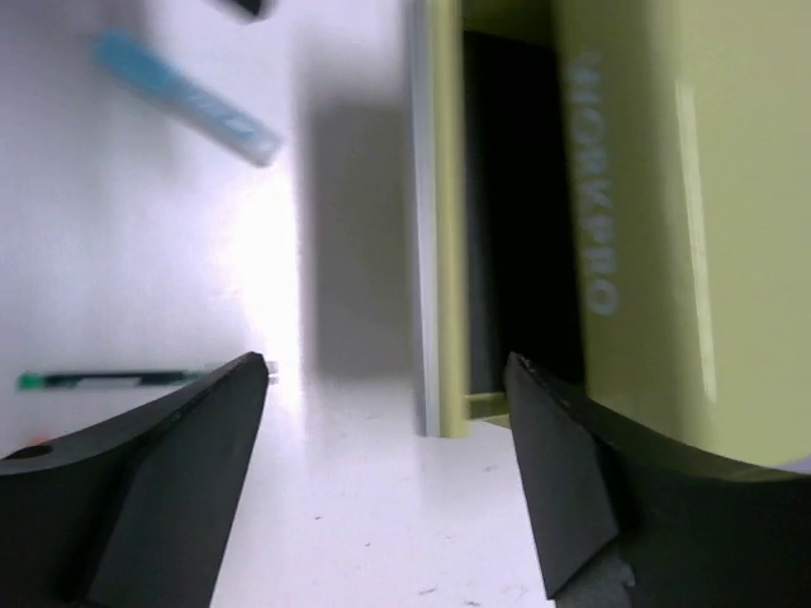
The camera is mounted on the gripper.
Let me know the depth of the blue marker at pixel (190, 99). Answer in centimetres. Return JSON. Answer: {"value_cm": 31.0}
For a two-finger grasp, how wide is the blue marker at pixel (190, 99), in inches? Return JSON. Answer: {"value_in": 0.9}
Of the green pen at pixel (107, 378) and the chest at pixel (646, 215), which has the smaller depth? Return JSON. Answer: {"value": "chest"}
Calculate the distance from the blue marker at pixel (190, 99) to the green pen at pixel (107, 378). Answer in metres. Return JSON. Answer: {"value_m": 0.179}
